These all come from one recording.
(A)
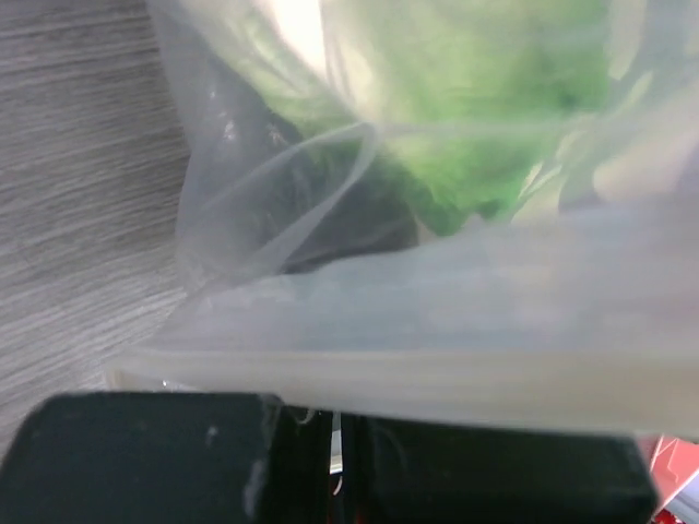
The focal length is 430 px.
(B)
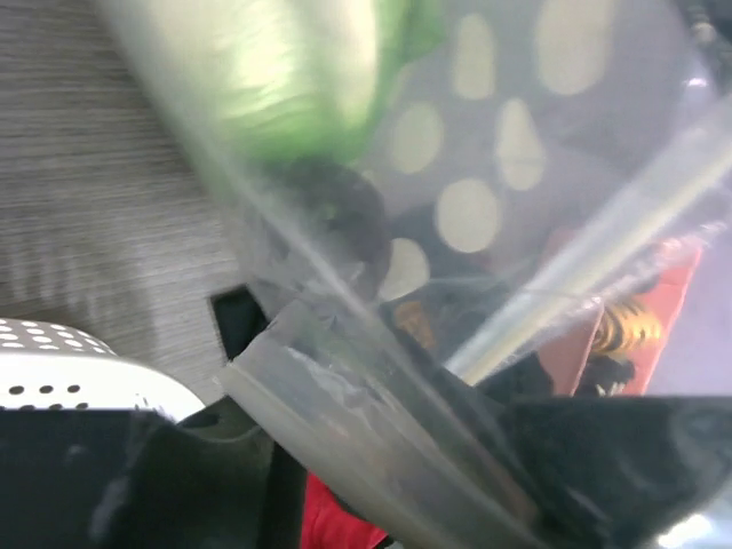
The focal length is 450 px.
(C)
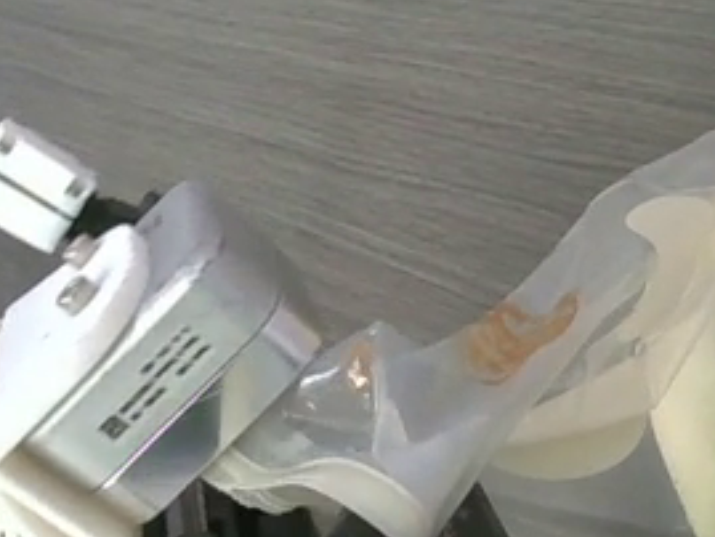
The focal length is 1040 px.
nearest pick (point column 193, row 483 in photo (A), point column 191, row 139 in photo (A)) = point column 193, row 483 in photo (A)
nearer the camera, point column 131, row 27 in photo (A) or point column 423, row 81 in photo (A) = point column 131, row 27 in photo (A)
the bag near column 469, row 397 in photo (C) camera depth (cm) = 14.5
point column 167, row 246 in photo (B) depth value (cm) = 24.2
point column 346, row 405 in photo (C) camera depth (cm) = 14.6
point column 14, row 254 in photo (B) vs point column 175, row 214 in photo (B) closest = point column 14, row 254 in photo (B)
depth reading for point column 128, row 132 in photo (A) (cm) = 15.5
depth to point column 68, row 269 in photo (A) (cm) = 15.9
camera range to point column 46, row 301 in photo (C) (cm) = 16.2
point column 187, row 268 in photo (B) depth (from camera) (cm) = 25.3
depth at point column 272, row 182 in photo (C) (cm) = 42.6
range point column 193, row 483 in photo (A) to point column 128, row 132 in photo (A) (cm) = 15.3
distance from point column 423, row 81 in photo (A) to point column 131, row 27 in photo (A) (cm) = 11.1
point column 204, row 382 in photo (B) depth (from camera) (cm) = 28.5
